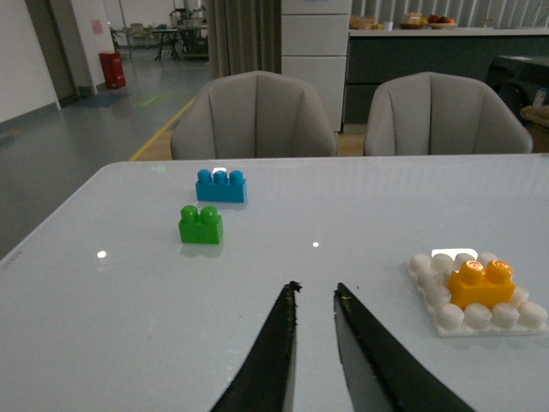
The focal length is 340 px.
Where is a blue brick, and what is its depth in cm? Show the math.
Position in the image: (218, 189)
Endpoints: (195, 185), (245, 186)
Size in the image = √((245 - 195)² + (186 - 185)²) = 50 px
Actual size ≈ 9.8 cm
Depth = focal length · actual size / size in the image = 340 · 9.8 / 50 = 66.6 cm
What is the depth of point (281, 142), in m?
1.07
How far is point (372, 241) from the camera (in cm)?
55.9
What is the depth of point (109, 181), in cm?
77.3
